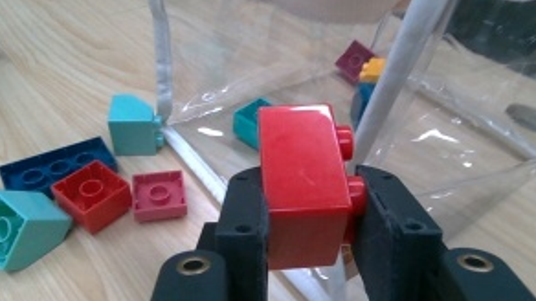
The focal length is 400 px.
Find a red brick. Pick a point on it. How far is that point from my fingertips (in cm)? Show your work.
Where the fingertips would meet: pixel (310, 194), depth: about 11.2 cm
Red brick: pixel (301, 178), depth: about 9.5 cm
Ahead = object depth - fingertip depth = 9.5 - 11.2 = -1.7 cm
Right of the fingertips: about -0.3 cm
Down from the fingertips: about -0.5 cm
Distance = sqrt(ahead^2 + right^2 + down^2) = sqrt((-1.7)^2 + (-0.3)^2 + (-0.5)^2) = 1.8 cm
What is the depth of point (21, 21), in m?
0.409
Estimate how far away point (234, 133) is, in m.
0.307
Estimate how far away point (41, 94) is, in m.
0.326
